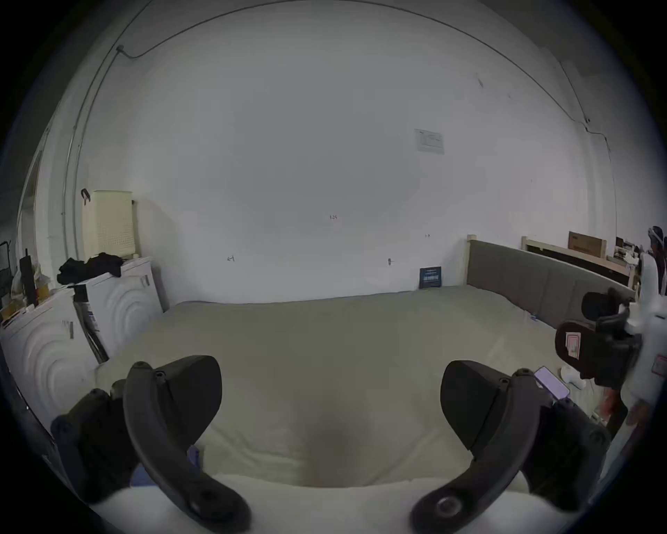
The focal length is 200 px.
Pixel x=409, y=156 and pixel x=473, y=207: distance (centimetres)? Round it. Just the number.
62
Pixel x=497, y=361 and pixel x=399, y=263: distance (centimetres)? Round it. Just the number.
83
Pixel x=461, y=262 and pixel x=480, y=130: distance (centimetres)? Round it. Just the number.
110
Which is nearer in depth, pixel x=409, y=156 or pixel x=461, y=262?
pixel x=409, y=156
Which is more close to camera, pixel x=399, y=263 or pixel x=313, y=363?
pixel x=313, y=363
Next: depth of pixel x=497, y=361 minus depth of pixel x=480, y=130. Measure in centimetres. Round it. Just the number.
-55
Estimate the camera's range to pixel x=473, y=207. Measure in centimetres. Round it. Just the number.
116
